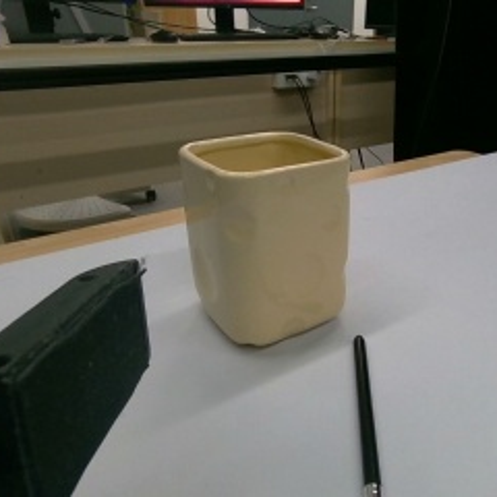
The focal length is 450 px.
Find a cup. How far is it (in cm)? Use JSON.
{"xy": [270, 237], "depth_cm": 24.0}
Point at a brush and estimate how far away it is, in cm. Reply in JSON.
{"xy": [365, 415], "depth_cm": 21.9}
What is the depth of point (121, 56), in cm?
125.2
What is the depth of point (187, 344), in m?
0.28
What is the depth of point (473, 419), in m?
0.22
